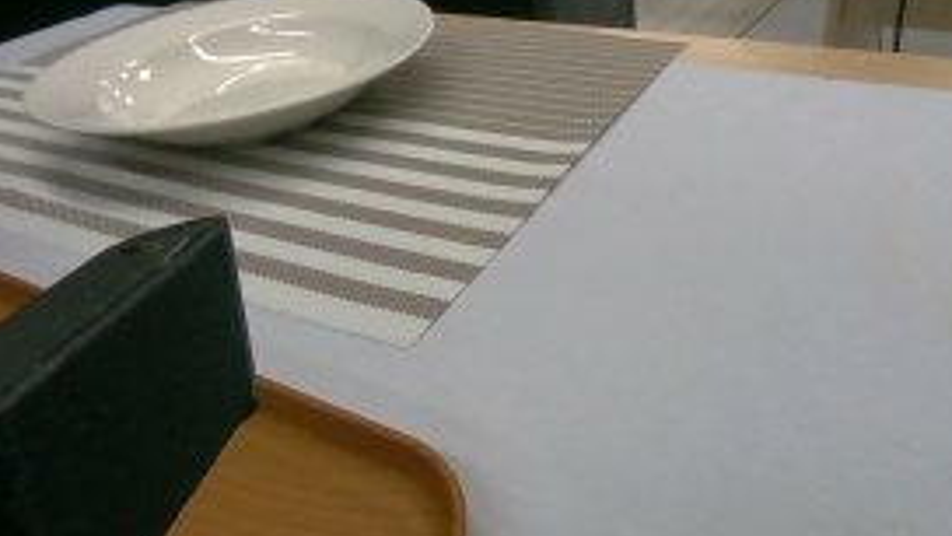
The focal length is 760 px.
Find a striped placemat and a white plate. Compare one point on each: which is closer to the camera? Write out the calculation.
Striped placemat: at (376, 204), depth ≈ 33.0 cm
White plate: at (222, 71), depth ≈ 46.2 cm
Depths: 33.0 < 46.2
Answer: striped placemat
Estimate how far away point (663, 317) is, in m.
0.254
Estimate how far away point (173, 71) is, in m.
0.452
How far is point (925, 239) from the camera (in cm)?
27.8
